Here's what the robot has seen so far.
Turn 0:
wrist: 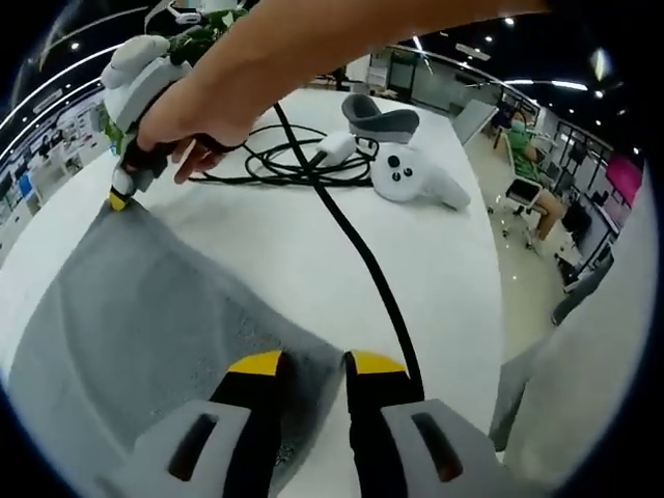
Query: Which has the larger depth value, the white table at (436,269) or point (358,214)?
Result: point (358,214)
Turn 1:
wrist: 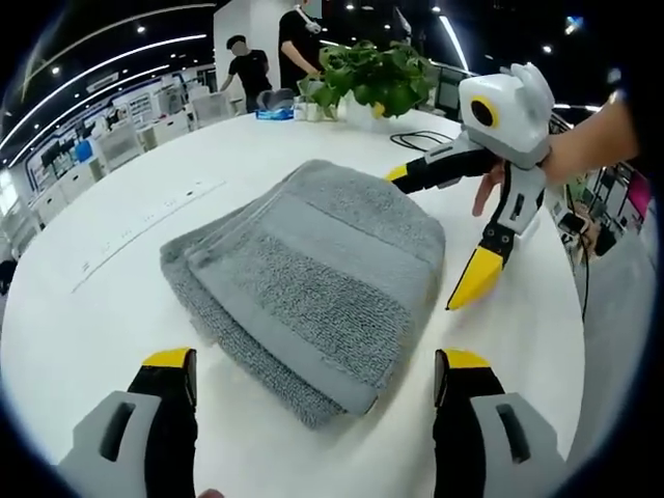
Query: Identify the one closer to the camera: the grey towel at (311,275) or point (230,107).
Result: grey towel at (311,275)
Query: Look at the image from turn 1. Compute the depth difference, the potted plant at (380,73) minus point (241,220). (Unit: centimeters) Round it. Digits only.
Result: 26
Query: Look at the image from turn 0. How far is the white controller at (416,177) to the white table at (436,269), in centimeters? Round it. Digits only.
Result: 11
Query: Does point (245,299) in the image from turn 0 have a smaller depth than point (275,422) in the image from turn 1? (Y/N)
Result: N.
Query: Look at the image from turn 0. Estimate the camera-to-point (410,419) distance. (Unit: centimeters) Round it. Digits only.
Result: 5
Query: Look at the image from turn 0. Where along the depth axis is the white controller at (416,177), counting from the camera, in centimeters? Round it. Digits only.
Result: 23
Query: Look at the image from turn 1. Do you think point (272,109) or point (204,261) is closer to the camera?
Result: point (204,261)
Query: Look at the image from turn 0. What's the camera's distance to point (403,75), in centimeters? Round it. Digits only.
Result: 436
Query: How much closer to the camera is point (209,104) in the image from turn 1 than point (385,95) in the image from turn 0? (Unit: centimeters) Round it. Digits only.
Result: 315
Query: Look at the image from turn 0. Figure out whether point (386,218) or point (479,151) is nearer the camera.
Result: point (386,218)
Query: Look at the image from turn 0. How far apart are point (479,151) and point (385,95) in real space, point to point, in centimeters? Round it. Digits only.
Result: 329
